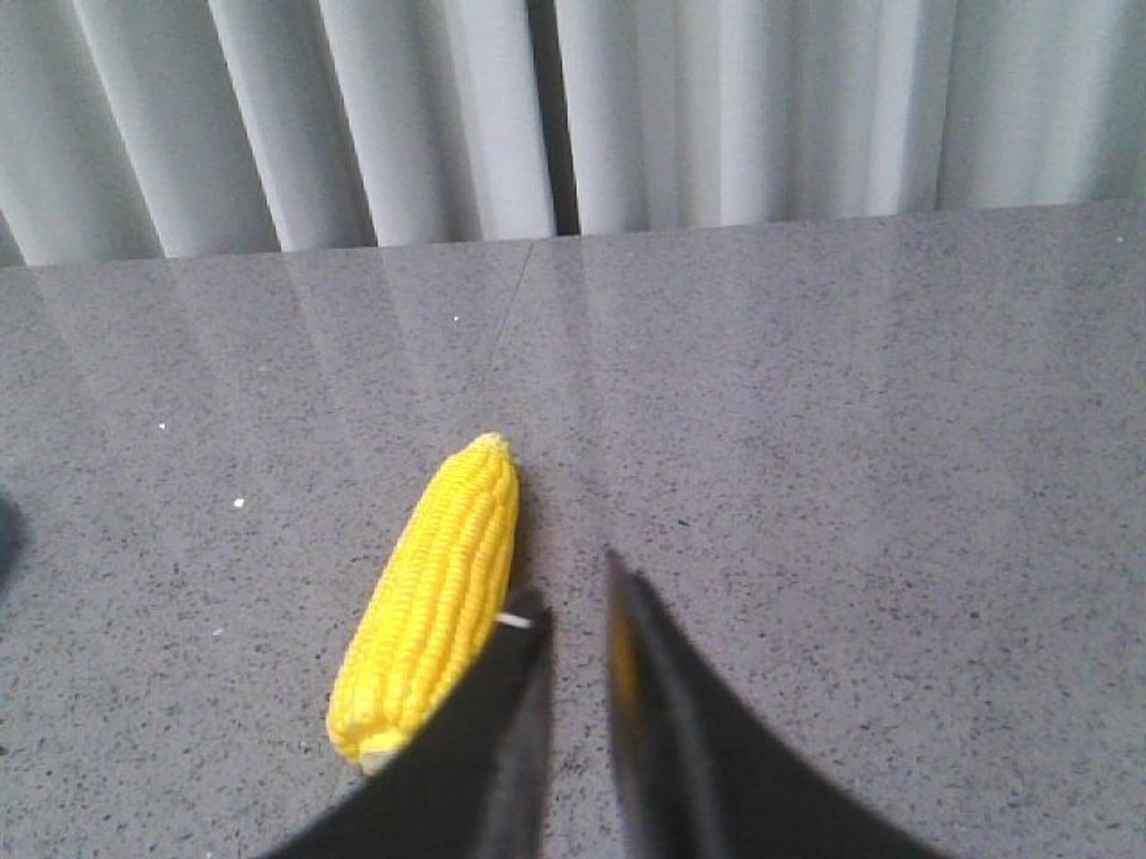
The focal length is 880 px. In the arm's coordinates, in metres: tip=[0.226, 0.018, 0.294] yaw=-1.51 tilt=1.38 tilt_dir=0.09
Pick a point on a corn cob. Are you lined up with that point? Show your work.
Corn cob: pixel (436, 603)
Spot straight below the gripper: (589, 650)
Error right in the picture ≈ -0.073 m
Error up in the picture ≈ 0.157 m
Picture right, in the arm's axes = (cos(yaw), sin(yaw)) = (cos(-1.51), sin(-1.51)) = (0.061, -0.998)
Picture up, in the arm's axes = (-sin(yaw), cos(yaw)) = (0.998, 0.061)
Move = error right × picture right + error up × picture up = -0.073 × (0.061, -0.998) + 0.157 × (0.998, 0.061) = (0.152, 0.082) m
Goal = tip + move = (0.226, 0.018) + (0.152, 0.082) = (0.378, 0.100) m
Length of the move = √(0.152² + 0.082²) = 0.173 m
Lined up (within 0.02 m)? 0.173 ≥ 0.02, so no
